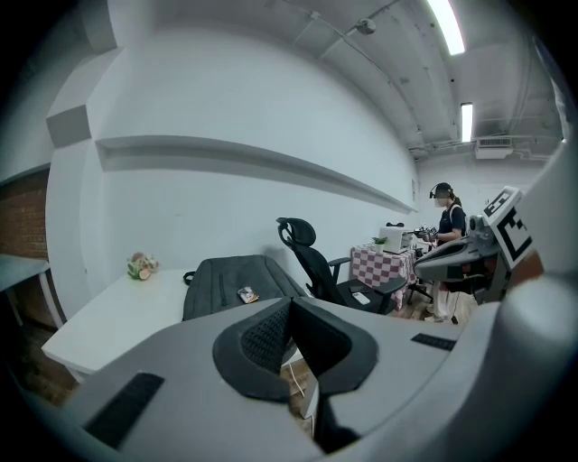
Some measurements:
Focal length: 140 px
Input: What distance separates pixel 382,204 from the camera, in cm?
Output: 201
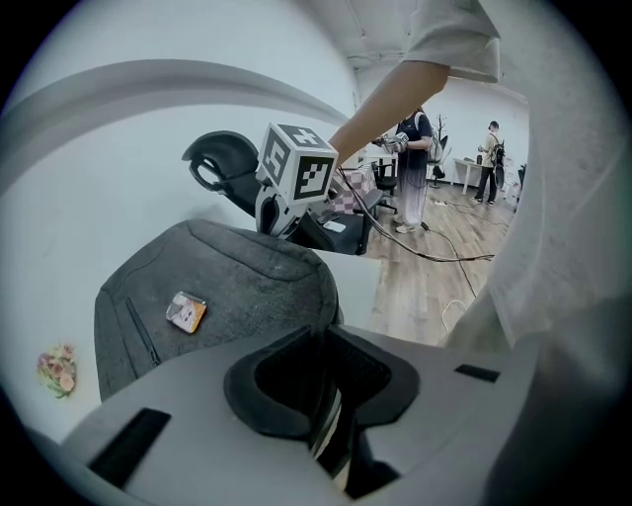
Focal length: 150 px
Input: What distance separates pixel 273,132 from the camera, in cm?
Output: 14
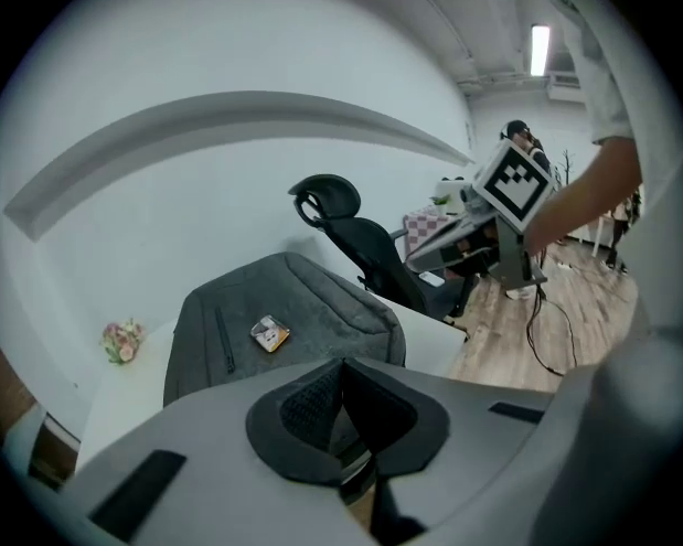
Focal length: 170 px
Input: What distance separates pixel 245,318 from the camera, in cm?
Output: 27
